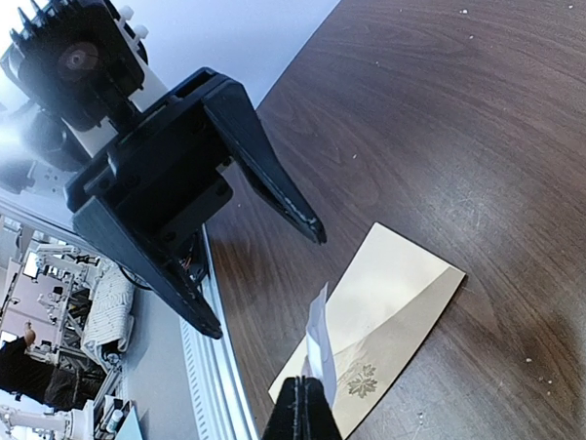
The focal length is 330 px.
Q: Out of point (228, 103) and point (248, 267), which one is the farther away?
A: point (248, 267)
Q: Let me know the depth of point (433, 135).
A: around 11.7 inches
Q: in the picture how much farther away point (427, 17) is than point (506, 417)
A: around 8.0 inches
